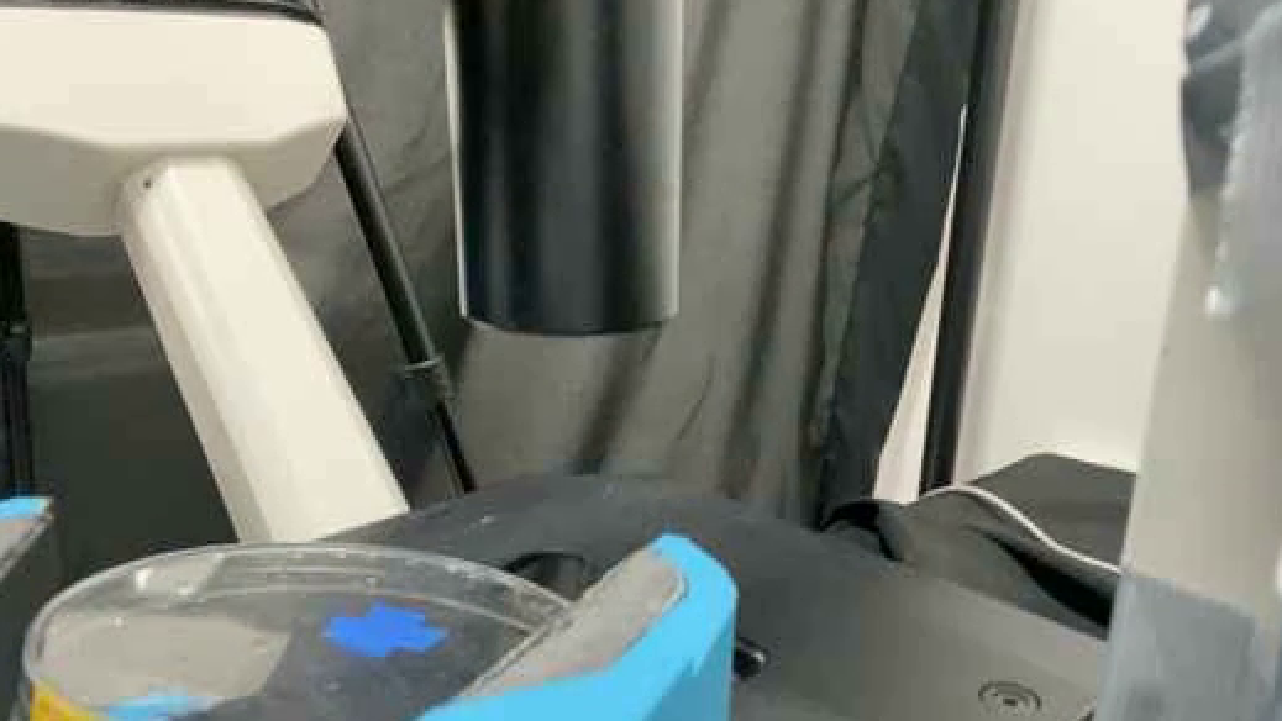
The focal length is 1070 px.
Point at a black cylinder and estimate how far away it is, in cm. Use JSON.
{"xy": [566, 16], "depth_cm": 18.6}
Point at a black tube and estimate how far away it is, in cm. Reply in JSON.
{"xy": [944, 448], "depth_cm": 96.4}
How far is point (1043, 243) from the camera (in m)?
0.93
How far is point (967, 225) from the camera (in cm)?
90.2
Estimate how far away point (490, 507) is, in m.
0.33
